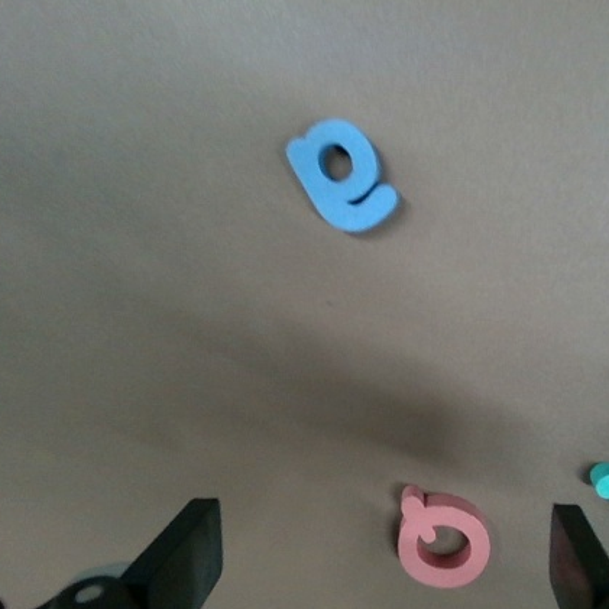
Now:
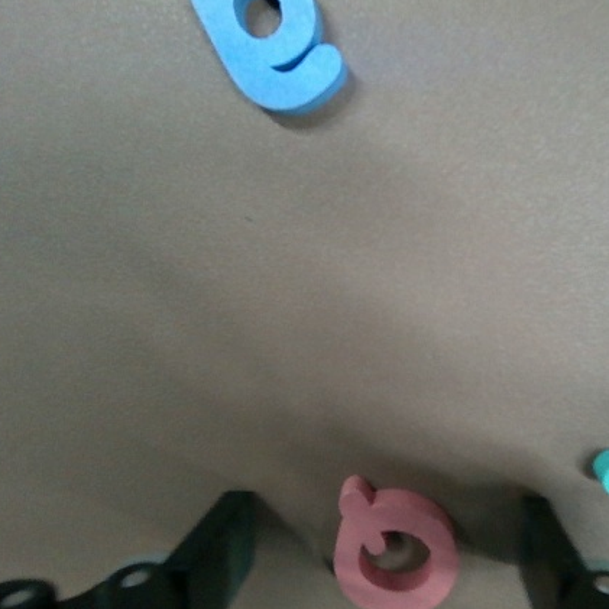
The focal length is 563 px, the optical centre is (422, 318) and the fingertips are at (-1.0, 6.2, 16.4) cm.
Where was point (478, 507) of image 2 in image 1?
[503, 504]
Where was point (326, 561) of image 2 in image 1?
[391, 546]
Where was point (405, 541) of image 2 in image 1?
[451, 532]
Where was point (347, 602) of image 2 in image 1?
[408, 576]
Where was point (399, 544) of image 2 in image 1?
[446, 534]
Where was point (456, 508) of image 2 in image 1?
[487, 506]
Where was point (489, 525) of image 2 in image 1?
[513, 520]
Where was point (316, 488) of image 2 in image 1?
[382, 493]
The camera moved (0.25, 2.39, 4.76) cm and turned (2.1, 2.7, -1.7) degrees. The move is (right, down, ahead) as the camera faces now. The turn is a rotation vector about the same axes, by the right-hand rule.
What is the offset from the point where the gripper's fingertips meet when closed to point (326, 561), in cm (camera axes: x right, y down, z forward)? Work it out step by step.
In image 1: (391, 546)
Lens distortion: small
Without the rotation = (391, 546) rotated by (-2.1, -2.7, 1.7) degrees = (356, 570)
Shift in x = 356 - 326 = 30 px
Pixels from centre = 356 - 422 = -66 px
Depth = (focal length * move right - pixels from centre * move ahead) / shift = (563 * 0.25 - (-66) * 4.76) / 30 = (140.75 - (-314.16)) / 30 = 454.91 / 30 = 15.2 cm
Right of the camera = (x - centre x) * depth / focal length = (326 - 422) * 15.2 / 563 = -2.6 cm
Down from the camera = (y - centre y) * depth / focal length = (561 - 318) * 15.2 / 563 = 6.6 cm
Offset = (right, down, depth) - fingertips = (-2.6, 6.6, 15.2) - (-1.0, 6.2, 16.4) = (-1.6, 0.4, -1.2) cm
Is that point where the fingertips would close? yes
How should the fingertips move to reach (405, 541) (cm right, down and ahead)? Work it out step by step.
In image 1: (451, 532)
Lens distortion: small
Without the rotation = (451, 532) rotated by (-2.1, -2.7, 1.7) degrees = (418, 556)
Shift in y = 556 - 541 = 15 px
Pixels from centre = 556 - 318 = 238 px
Depth = (focal length * move down - pixels from centre * move ahead) / shift = (563 * 2.39 - 238 * 4.76) / 15 = (1345.57 - 1132.88) / 15 = 212.69 / 15 = 14.2 cm
Right of the camera = (x - centre x) * depth / focal length = (405 - 422) * 14.2 / 563 = -0.4 cm
Down from the camera = (y - centre y) * depth / focal length = (541 - 318) * 14.2 / 563 = 5.6 cm
Offset = (right, down, depth) - fingertips = (-0.4, 5.6, 14.2) - (-1.0, 6.2, 16.4) = (0.6, -0.6, -2.2) cm
Is that point where the fingertips would close? yes
